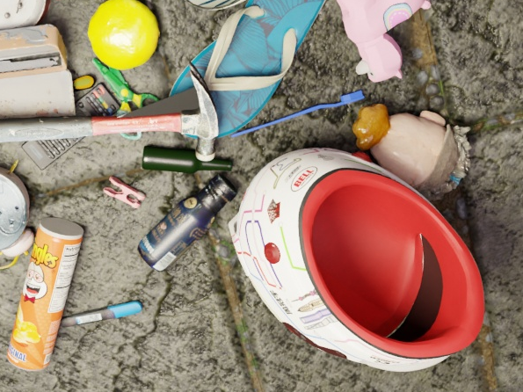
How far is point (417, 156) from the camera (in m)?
1.041
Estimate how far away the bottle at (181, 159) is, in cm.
110.4
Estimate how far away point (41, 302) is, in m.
1.107
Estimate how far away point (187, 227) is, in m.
1.086
